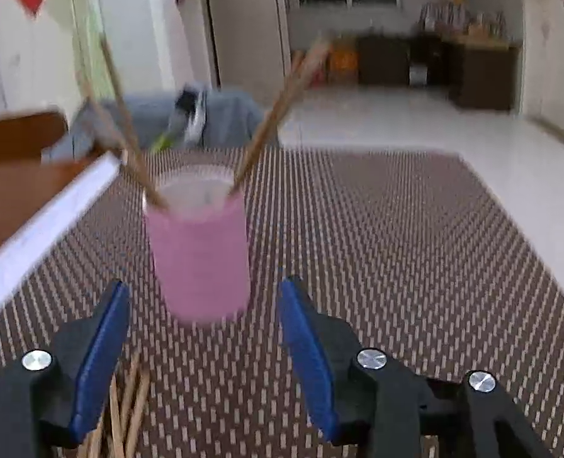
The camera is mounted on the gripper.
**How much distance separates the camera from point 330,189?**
about 52.7 cm

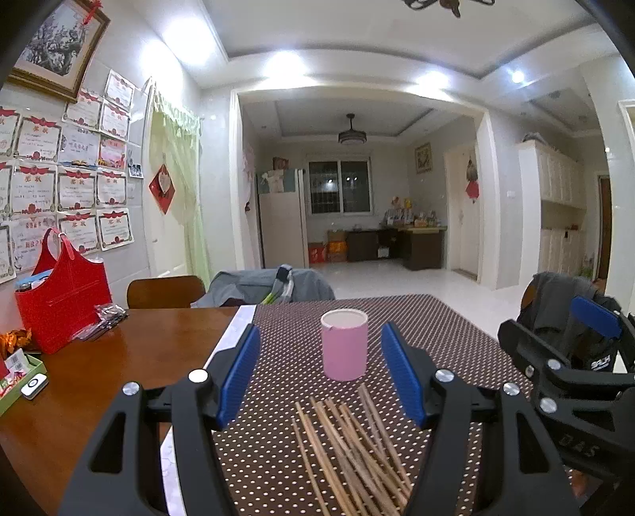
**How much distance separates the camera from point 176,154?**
about 156.6 cm

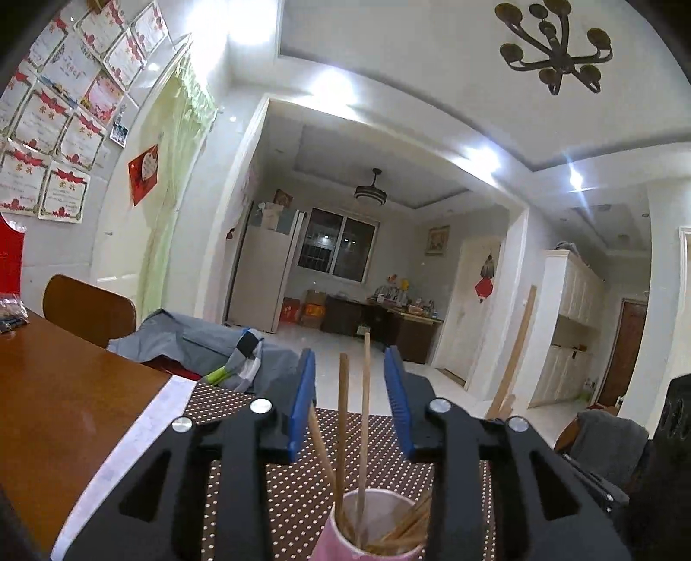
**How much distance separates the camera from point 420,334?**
about 369.0 cm

